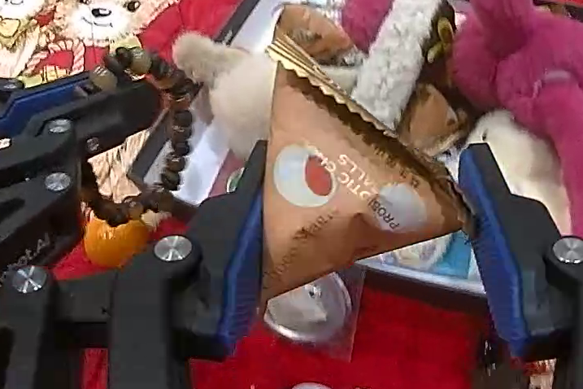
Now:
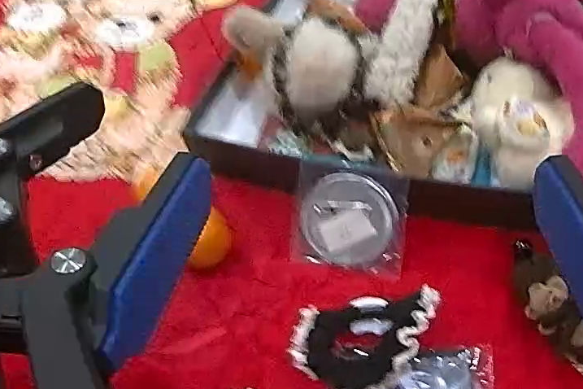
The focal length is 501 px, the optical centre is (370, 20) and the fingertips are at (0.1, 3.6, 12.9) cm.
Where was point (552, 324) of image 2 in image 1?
out of view
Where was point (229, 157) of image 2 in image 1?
[179, 206]
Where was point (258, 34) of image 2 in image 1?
[208, 68]
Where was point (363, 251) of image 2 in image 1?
[313, 331]
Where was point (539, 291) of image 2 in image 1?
out of view
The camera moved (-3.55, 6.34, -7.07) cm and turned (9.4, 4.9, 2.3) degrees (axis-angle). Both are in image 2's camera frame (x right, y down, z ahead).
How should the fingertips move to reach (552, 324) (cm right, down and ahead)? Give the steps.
In image 1: out of view, so can't triangulate
Depth ≈ 19.4 cm
Right of the camera ≈ 8.6 cm
Down from the camera ≈ 14.4 cm
Offset = (right, down, depth) - fingertips = (8.6, 14.4, 19.4) - (0.1, 3.6, 12.9) = (8.5, 10.8, 6.5) cm
Between the fingers? no
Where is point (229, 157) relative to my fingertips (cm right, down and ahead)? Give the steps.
In image 1: (179, 206)
Lens distortion: too large to triangulate
Depth ≈ 28.9 cm
Right of the camera ≈ -8.6 cm
Down from the camera ≈ 8.3 cm
Offset = (right, down, depth) - fingertips = (-8.6, 8.3, 28.9) - (0.1, 3.6, 12.9) = (-8.7, 4.7, 16.0) cm
Between the fingers? no
